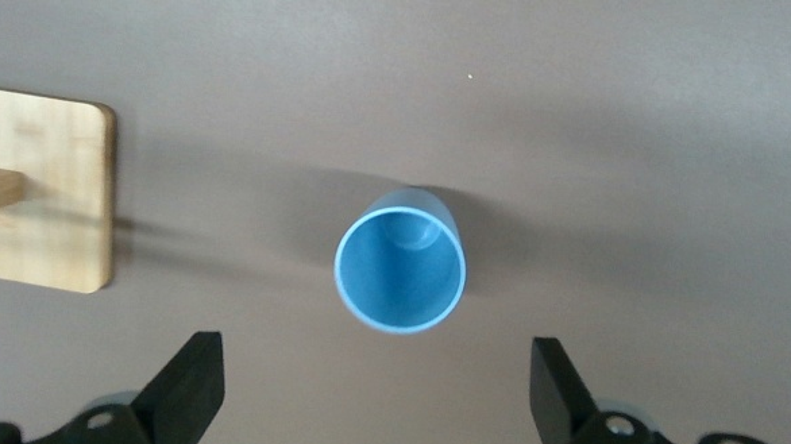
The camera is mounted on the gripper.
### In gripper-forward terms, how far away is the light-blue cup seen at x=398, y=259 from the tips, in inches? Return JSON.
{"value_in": 9.1}

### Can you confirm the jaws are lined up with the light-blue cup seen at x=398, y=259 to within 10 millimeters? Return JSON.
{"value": false}

